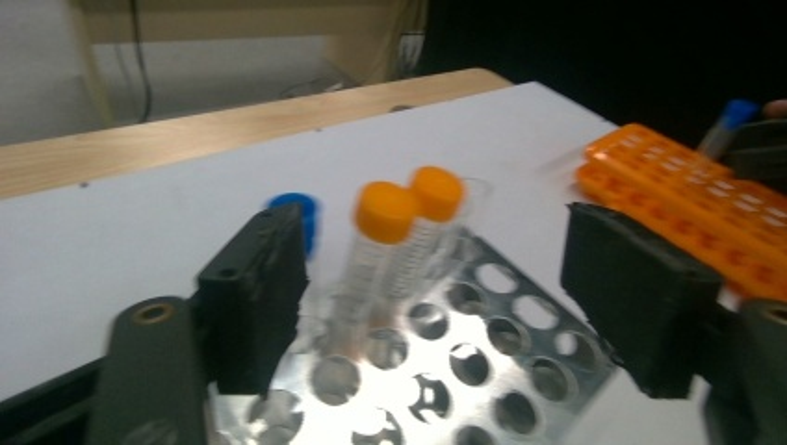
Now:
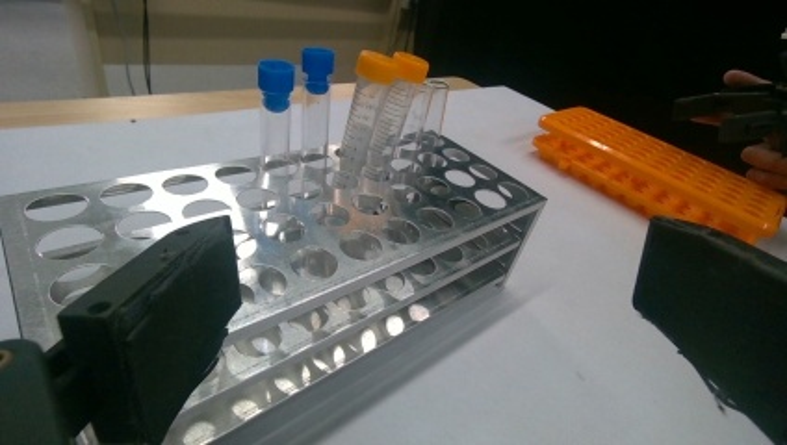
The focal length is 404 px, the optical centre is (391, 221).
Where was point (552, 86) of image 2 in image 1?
[581, 60]
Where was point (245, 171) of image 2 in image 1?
hidden
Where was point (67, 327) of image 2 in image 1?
on the gripper
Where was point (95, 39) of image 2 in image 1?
[80, 17]
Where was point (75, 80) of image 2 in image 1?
[69, 55]
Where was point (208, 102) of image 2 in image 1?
[187, 134]
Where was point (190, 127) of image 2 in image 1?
[158, 187]
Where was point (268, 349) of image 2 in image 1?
out of view
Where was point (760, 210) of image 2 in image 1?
out of view
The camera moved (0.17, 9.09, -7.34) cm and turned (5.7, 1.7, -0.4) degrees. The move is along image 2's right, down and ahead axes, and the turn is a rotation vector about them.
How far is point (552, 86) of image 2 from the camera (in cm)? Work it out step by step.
Match in image 1: (581, 60)
Lens distortion: small
Corrected for the turn = (581, 60) rotated by (-5.7, -1.7, 0.4) degrees = (562, 108)
Parallax in y = 108 - 86 = 22 px
Pixels from centre = 108 - 221 = -113 px
Depth = (focal length * move down - pixels from centre * move ahead) / parallax = (404 * 9.09 - (-113) * (-7.34)) / 22 = (3672.36 - 829.42) / 22 = 2842.94 / 22 = 129.2 cm
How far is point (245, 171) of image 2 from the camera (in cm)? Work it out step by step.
Match in image 1: hidden, so can't triangulate
Estimated depth: about 20.0 cm
